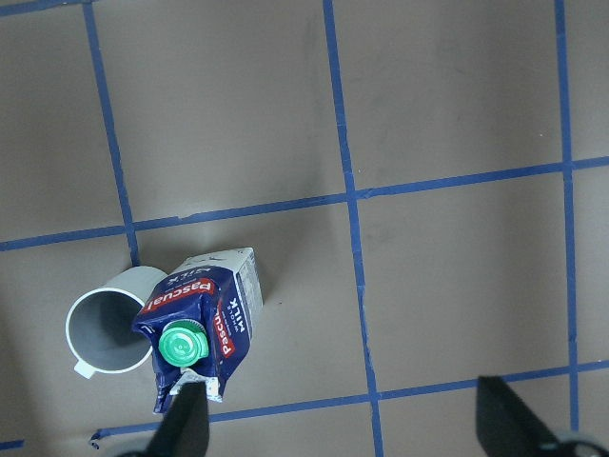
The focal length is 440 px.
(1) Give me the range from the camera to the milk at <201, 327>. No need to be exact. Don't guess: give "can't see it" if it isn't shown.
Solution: ~314 millimeters
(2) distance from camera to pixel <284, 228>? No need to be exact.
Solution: ~488 millimeters
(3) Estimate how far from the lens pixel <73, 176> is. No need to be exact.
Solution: ~477 millimeters
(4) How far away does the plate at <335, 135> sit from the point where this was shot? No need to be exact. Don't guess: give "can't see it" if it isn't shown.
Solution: can't see it
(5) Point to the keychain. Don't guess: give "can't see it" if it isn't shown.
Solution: can't see it
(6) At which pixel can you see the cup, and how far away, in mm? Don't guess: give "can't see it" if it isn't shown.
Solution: <109, 333>, 463 millimeters
